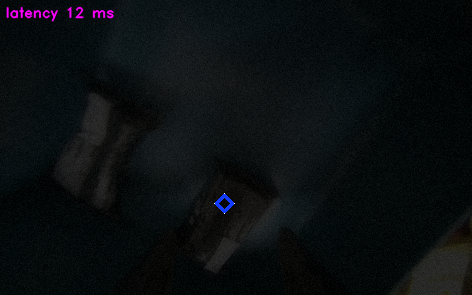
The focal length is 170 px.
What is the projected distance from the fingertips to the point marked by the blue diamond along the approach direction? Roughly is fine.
2 centimetres
